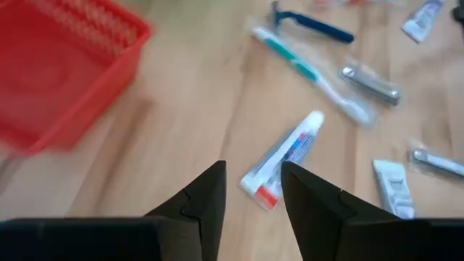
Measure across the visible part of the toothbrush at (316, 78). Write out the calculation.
Real size ≈ 17.4 cm
Opposite edges: (252, 30), (373, 121)
Size in the image = √((373 − 252)² + (121 − 30)²) = 151 px
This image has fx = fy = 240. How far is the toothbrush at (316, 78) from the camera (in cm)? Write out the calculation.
Distance from the camera = focal length × real size / size in the image = 240 × 17.4 / 151 = 27.7 cm
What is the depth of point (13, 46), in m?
0.187
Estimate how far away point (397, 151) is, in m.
0.264
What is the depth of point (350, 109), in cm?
25.3
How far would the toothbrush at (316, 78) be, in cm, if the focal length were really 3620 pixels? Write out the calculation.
Distance from the camera = focal length × real size / size in the image = 3620 × 17.4 / 151 = 417.1 cm
